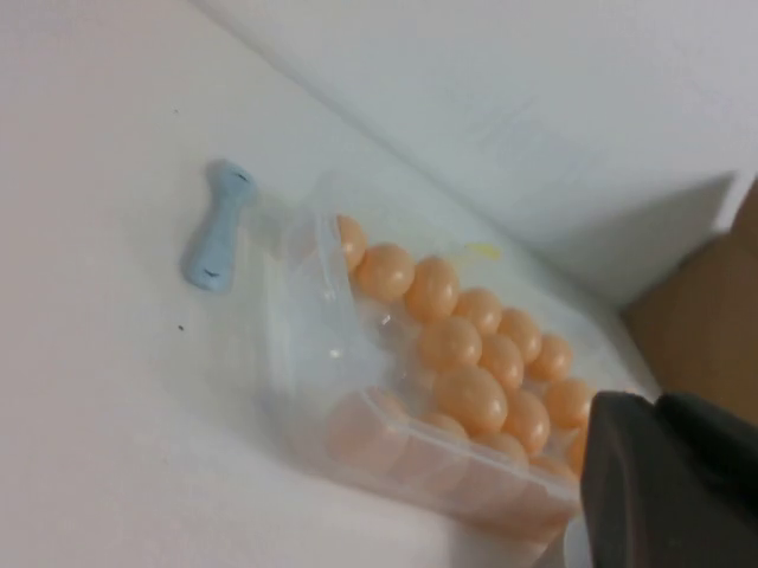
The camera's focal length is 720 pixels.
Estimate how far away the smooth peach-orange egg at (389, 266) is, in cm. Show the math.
True size ≈ 4.1 cm
Edge pixels: (372, 297), (400, 247)
Apparent size = √((400 − 372)² + (297 − 247)²) = 57 px
Distance from the camera = focal length × true size ÷ apparent size = 720 × 4.1 ÷ 57 = 51.8 cm
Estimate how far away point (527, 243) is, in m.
0.88
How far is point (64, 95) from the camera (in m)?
0.44
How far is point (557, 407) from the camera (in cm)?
57.1
